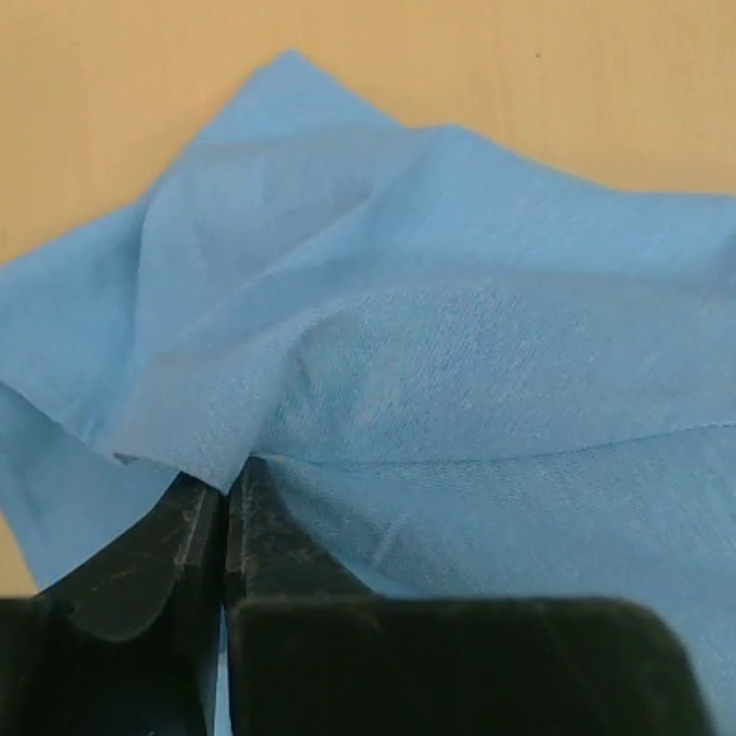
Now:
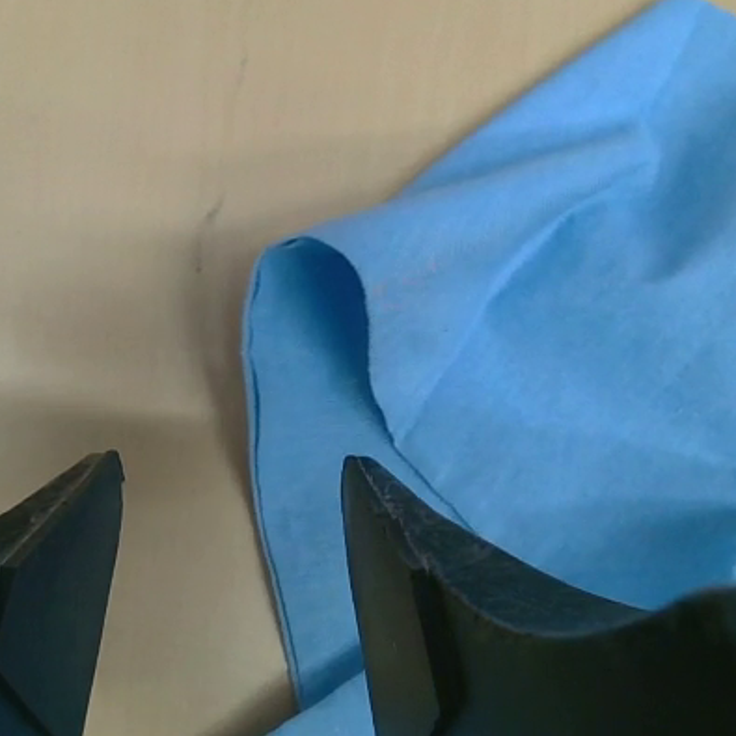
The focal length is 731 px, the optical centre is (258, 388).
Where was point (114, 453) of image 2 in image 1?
moved
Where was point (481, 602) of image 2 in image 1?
on the gripper
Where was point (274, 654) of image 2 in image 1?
hidden
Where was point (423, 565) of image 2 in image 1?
on the gripper
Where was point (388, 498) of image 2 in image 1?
on the gripper
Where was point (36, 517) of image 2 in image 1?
on the gripper
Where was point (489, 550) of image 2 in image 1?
on the gripper
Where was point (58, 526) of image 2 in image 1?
on the gripper
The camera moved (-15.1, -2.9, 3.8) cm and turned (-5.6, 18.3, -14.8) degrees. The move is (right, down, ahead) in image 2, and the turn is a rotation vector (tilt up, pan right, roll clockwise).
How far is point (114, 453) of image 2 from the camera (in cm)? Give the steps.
In image 1: it moved, so can't triangulate
Depth ≈ 14.6 cm
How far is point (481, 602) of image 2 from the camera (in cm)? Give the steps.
In image 1: it moves with the camera, so can't triangulate
Depth ≈ 7.4 cm
